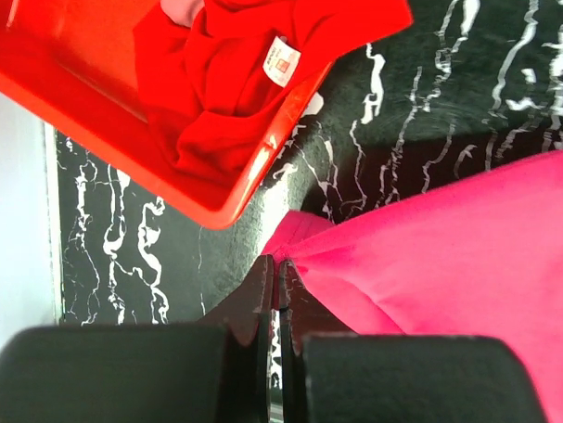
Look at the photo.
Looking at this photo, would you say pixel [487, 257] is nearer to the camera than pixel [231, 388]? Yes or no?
no
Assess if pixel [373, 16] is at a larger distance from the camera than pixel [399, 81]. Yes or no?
no
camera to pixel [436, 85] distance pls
The camera is separated from pixel [436, 85] by 27.8 centimeters.
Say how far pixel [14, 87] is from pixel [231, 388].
The estimated distance from pixel [231, 388] to pixel [14, 87] is 30.0 centimeters.
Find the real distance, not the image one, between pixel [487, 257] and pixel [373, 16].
The direct distance between pixel [487, 257] and pixel [373, 16] works out to 20.7 centimeters.
